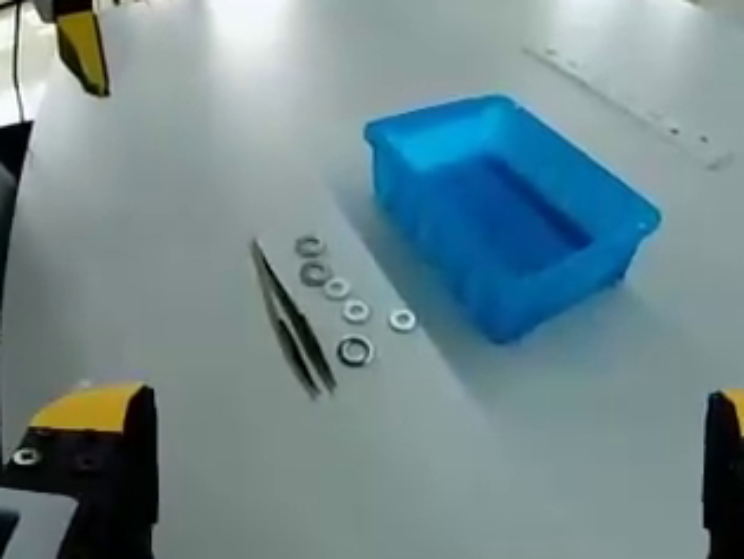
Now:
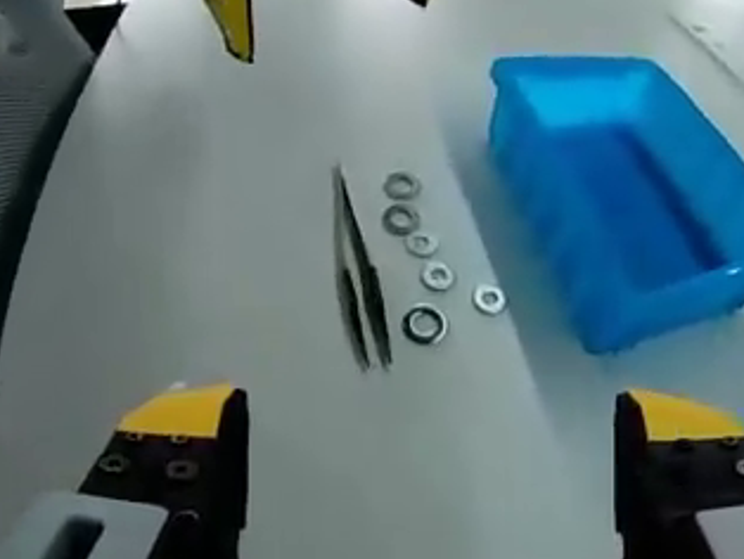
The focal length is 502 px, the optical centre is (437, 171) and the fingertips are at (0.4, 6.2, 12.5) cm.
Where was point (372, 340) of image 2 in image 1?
[316, 372]
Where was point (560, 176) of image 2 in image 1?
[440, 209]
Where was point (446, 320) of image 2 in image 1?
[371, 344]
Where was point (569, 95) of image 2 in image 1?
[436, 140]
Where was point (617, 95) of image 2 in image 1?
[477, 131]
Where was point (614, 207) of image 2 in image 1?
[492, 223]
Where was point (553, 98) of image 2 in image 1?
[422, 146]
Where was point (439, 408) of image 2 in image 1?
[379, 417]
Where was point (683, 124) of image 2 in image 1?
[538, 142]
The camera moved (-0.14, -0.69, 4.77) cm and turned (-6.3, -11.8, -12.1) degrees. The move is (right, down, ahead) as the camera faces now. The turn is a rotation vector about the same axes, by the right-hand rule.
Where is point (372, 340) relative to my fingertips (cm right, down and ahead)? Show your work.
Match in image 1: (316, 372)
Lens distortion: too large to triangulate
Depth by eye ~ 20.5 cm
Right of the camera ~ -2.8 cm
Down from the camera ~ 7.2 cm
Offset = (right, down, depth) - fingertips = (-2.8, 7.2, 20.5) - (0.4, 6.2, 12.5) = (-3.2, 1.0, 8.0) cm
If I closed now, would that point be between the fingertips? no
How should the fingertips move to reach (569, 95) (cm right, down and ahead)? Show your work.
Match in image 1: (436, 140)
Lens distortion: too large to triangulate
Depth by eye ~ 30.5 cm
Right of the camera ~ 8.3 cm
Down from the camera ~ -4.8 cm
Offset = (right, down, depth) - fingertips = (8.3, -4.8, 30.5) - (0.4, 6.2, 12.5) = (7.9, -11.0, 18.0) cm
If I closed now, would that point be between the fingertips? no
